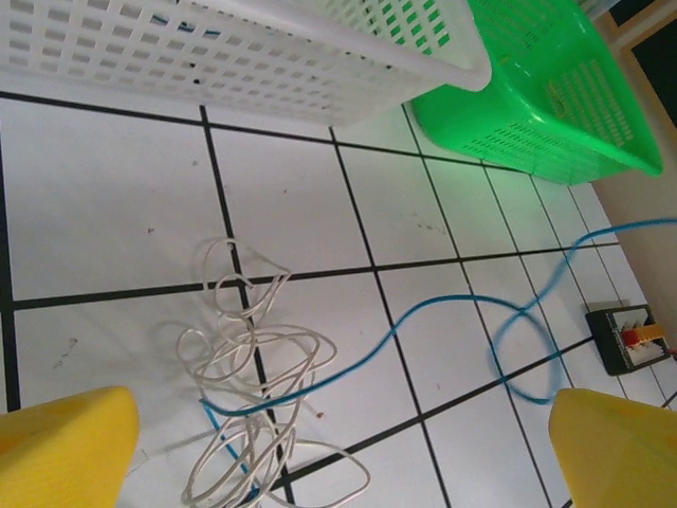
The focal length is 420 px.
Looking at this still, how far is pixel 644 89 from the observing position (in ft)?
2.048

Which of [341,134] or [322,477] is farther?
[341,134]

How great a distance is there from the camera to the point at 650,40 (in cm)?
61.7

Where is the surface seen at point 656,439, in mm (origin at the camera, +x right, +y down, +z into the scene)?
(53, 30, 68)

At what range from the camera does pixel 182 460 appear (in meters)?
0.177

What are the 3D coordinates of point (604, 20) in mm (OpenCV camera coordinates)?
(426, -375, 659)

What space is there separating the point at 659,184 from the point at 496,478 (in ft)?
1.837

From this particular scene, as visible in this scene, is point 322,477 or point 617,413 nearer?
point 617,413

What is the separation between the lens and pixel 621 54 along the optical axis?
644mm

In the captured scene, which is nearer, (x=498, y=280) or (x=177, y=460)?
(x=177, y=460)

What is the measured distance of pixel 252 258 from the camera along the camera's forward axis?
0.768ft

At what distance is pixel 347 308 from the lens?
26.0 centimetres

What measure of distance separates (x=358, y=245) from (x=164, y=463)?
171 mm

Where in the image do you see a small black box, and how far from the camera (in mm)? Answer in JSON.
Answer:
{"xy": [629, 337], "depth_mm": 441}

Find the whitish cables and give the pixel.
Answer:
[255,361]

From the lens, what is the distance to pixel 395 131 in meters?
0.364

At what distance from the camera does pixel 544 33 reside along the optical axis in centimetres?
56.7

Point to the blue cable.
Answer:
(421,305)

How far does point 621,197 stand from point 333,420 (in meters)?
0.642

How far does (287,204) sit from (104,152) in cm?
10.3
